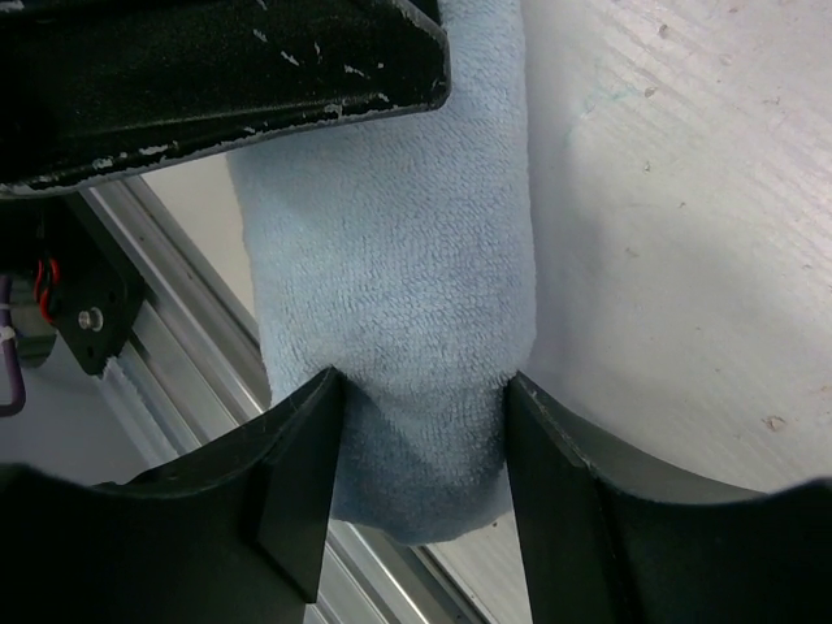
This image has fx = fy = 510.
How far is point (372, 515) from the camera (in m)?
0.143
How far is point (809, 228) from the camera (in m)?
0.124
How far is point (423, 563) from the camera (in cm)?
19.5
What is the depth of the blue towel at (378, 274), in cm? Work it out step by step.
Physical size ≈ 7.5 cm
Edge pixels: (254, 280), (533, 267)
Size in the image = √((533 - 254)² + (280 - 267)²) = 279 px
Distance from the camera = focal length · physical size / size in the image = 510 · 7.5 / 279 = 13.7 cm
